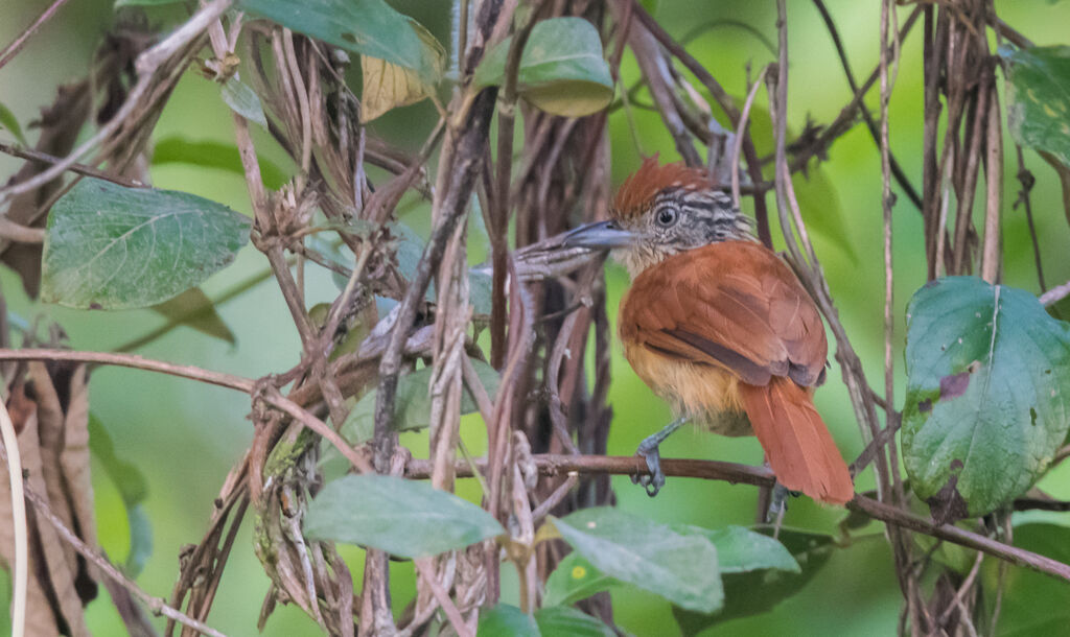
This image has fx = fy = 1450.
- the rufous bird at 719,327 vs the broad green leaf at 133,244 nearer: broad green leaf
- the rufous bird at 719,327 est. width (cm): 7
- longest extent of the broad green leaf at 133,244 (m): 0.06
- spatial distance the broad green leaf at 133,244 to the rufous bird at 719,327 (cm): 20
